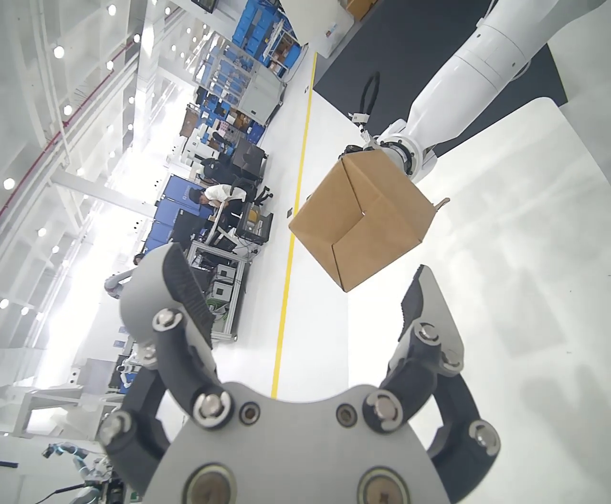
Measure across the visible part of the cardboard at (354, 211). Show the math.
Real size ≈ 8.5 cm
Opposite edges: (320, 184), (405, 252)
Size in pixels = sqrt((405 - 320)^2 + (252 - 184)^2) = 109 px
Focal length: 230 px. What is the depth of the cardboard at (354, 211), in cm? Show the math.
Depth = focal length * real size / size in pixels = 230 * 8.5 / 109 = 17.9 cm
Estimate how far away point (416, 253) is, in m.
0.579
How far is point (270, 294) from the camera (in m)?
2.659
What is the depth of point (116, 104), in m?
7.407
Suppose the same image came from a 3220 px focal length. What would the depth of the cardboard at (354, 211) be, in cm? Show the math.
Depth = focal length * real size / size in pixels = 3220 * 8.5 / 109 = 251.1 cm
